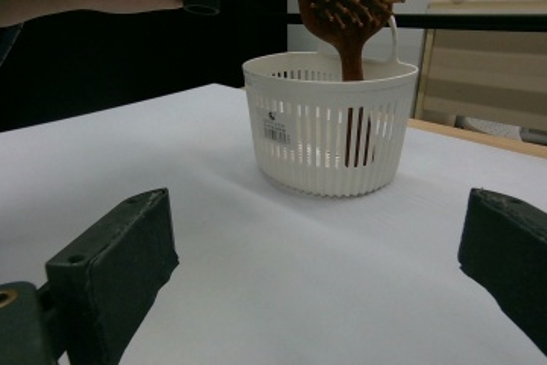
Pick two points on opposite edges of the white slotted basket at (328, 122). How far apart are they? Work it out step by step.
Real span ≈ 14.3 cm
Edges: (254, 142), (412, 95)
Span in pixels = √((412 − 254)² + (142 − 95)²) = 165 px
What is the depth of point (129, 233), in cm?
7.0
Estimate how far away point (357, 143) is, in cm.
26.4
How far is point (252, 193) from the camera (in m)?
0.302
